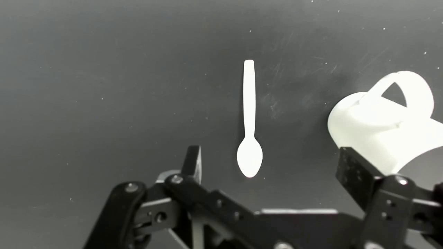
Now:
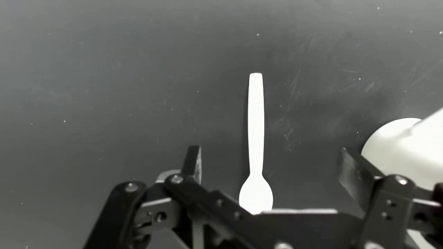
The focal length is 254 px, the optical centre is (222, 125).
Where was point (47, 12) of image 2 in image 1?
[90, 15]
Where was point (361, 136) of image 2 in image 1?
[328, 106]
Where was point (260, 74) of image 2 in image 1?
[252, 61]
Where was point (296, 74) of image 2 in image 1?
[279, 60]
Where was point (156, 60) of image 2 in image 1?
[173, 51]
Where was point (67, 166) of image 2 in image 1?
[104, 133]
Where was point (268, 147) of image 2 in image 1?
[258, 116]
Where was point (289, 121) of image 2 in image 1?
[274, 96]
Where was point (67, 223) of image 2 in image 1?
[104, 178]
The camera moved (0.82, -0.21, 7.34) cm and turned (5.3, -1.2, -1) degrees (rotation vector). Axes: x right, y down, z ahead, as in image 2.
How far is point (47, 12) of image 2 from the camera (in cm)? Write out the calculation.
Match in image 1: (90, 15)
Lens distortion: small
Without the rotation = (90, 15) rotated by (-5.3, 1.2, 1) degrees = (103, 41)
Parallax in x = 103 − 47 = 56 px
Pixels from centre = 103 − 222 = -119 px
Depth = (focal length × move right − pixels from centre × move ahead) ÷ parallax = (254 × 0.82 − (-119) × 7.34) ÷ 56 = (208.28 − (-873.46)) ÷ 56 = 1081.74 ÷ 56 = 19.3 cm
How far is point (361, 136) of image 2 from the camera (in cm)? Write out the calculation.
Match in image 1: (328, 106)
Lens distortion: small
Without the rotation = (328, 106) rotated by (-5.3, 1.2, 1) degrees = (334, 131)
Parallax in x = 334 − 361 = -27 px
Pixels from centre = 334 − 222 = 112 px
Depth = (focal length × move right − pixels from centre × move ahead) ÷ parallax = (254 × 0.82 − 112 × 7.34) ÷ (-27) = (208.28 − 822.08) ÷ (-27) = -613.8 ÷ (-27) = 22.7 cm
